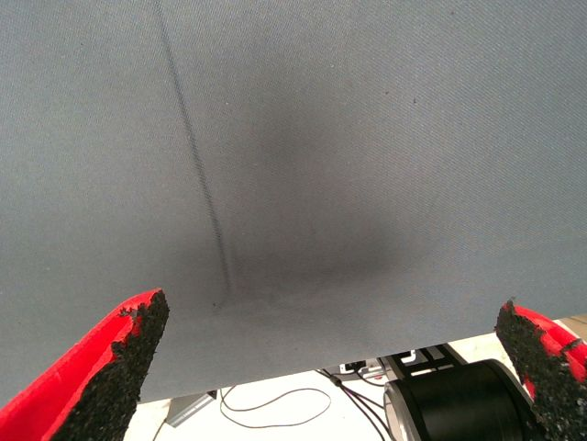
point (365, 76) vs point (175, 378) closest:
Point (365, 76).
range point (517, 294) to point (14, 373):
30.7 cm.
point (14, 373) z-depth:
20.3 cm.
point (517, 294) distance to camera:
22.8 cm.
point (29, 150) depth (from camera):
15.8 cm.
